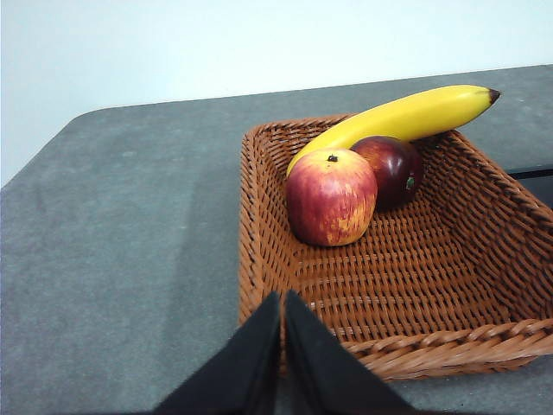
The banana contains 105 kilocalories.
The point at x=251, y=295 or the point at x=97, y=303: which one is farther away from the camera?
the point at x=97, y=303

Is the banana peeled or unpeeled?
The banana is unpeeled.

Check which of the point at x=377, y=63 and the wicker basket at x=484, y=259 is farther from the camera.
the point at x=377, y=63

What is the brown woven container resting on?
A grey surface

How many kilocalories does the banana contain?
The banana contains 105 kilocalories.

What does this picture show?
A brown woven basket holding a banana, a red and yellow apple-like fruit and a dark red round fruit sits on a grey surface, with a dark gripper at the bottom edge.

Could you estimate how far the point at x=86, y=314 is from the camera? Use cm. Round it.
28 cm

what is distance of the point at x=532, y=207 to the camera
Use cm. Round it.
25 cm

